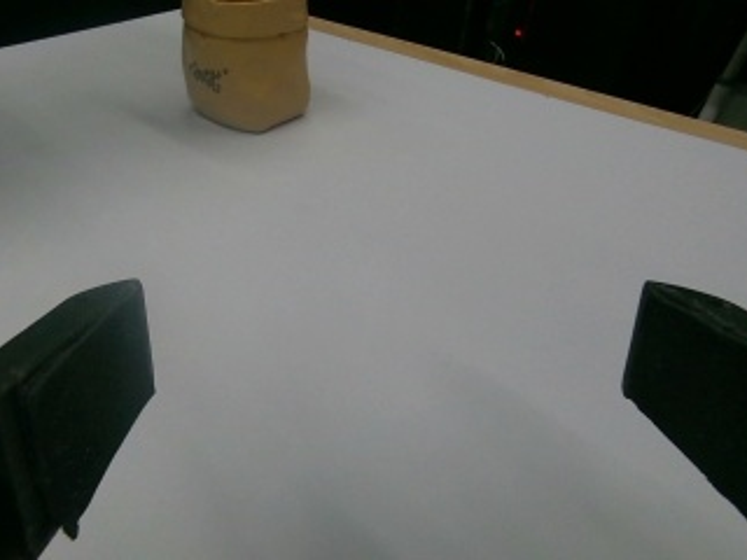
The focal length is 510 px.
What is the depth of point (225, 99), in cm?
30.9
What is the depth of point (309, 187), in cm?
27.4
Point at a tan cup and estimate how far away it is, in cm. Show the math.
Pixel: (246, 71)
Opposite edges: (183, 66), (306, 66)
Apparent size = 306 − 183 = 123 px
Real size ≈ 7.8 cm
Depth = focal length × real size ÷ apparent size = 510 × 7.8 ÷ 123 = 32.3 cm
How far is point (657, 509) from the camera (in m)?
0.146
